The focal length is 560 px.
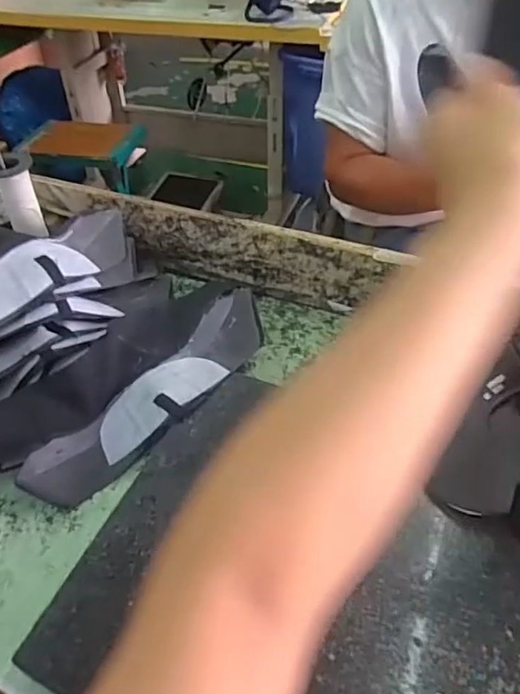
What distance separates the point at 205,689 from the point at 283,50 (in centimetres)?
168.8

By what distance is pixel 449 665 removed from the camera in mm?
412

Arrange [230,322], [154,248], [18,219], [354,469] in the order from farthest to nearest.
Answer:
[154,248]
[18,219]
[230,322]
[354,469]

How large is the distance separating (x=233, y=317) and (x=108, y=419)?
0.182m

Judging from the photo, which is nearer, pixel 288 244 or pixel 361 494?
pixel 361 494

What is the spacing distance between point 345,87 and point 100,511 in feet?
2.373

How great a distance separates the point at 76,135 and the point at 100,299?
4.404 ft

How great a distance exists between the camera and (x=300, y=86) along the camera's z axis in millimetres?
1633

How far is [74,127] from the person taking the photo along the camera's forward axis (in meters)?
1.793

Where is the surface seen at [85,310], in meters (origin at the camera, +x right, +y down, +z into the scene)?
(-0.193, -0.040, 0.606)

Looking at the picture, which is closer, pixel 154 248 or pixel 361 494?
pixel 361 494

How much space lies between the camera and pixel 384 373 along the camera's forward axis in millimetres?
252

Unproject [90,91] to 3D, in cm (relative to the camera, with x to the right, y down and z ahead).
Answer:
(-66.7, -100.1, 215.7)

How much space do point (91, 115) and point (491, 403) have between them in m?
2.125

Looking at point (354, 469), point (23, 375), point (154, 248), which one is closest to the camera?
point (354, 469)

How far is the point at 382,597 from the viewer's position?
44.4 centimetres

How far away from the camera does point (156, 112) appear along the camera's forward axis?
240.8 cm

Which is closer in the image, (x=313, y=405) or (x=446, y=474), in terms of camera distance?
(x=313, y=405)

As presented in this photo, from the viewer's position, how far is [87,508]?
528mm

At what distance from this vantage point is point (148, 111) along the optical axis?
2421 mm

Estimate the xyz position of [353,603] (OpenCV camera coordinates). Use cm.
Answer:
(7.1, 19.8, 44.0)

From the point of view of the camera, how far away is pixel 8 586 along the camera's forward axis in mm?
471

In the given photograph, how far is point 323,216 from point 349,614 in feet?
2.895
